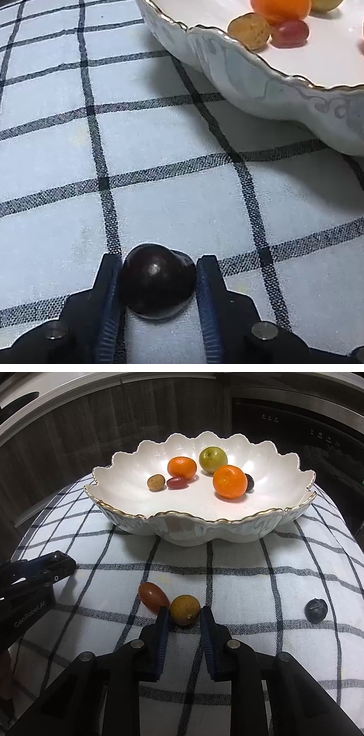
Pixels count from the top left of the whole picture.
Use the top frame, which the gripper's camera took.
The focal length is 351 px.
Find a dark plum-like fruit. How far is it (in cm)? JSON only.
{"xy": [157, 288], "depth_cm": 11.0}
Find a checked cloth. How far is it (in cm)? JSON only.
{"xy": [49, 159], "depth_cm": 17.3}
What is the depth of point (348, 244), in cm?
13.4
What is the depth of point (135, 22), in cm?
26.2
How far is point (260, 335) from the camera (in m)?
0.077
